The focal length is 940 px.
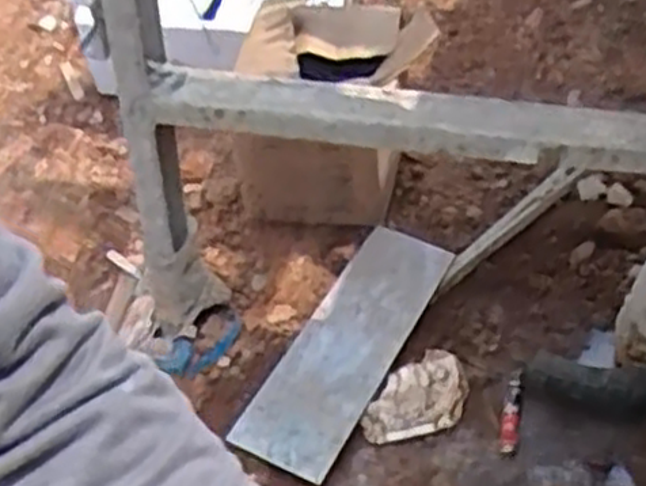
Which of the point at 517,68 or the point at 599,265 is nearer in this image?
the point at 599,265

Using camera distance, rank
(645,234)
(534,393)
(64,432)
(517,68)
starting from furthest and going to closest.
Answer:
(517,68) > (645,234) > (534,393) > (64,432)

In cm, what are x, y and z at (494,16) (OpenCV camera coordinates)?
(34.6, -45.0, 189.9)

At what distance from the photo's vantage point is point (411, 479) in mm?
1250

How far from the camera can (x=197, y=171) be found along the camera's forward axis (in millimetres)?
1670

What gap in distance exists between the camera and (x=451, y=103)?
3.618 ft

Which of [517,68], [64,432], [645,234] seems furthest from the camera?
[517,68]

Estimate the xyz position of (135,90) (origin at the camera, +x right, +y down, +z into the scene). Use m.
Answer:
(-0.216, -0.176, 1.155)

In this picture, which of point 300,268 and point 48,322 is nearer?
point 48,322

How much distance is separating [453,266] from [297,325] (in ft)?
0.829

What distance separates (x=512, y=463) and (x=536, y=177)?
1.827ft

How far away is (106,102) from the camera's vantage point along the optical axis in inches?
70.93

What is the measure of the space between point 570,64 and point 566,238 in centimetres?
43.6

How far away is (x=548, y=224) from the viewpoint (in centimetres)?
150.3

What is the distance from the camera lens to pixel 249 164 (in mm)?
1559

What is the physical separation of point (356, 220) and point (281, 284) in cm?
15.9

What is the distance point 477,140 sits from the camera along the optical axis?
1.079m

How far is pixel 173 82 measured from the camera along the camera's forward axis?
1171 mm

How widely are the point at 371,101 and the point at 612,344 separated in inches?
20.66

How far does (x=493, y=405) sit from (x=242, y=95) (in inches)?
21.05

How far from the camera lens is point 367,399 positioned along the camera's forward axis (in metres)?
1.316

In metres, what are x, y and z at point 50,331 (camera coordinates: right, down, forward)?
(-0.084, 0.028, 0.302)
